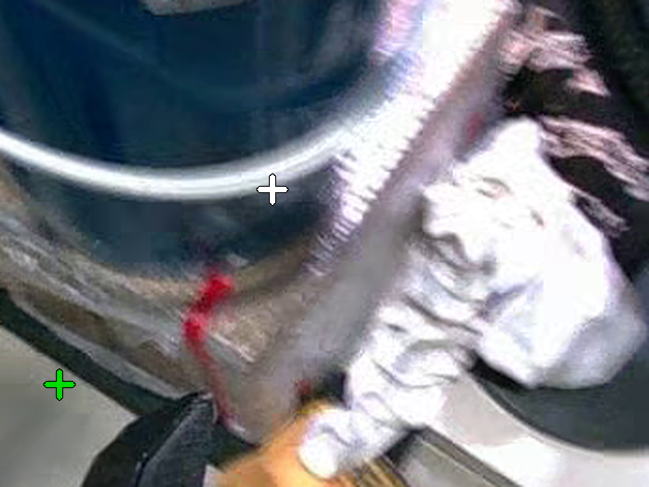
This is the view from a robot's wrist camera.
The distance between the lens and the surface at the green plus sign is 29 inches.
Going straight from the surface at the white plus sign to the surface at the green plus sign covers 17 inches.
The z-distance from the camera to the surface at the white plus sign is 16 inches.
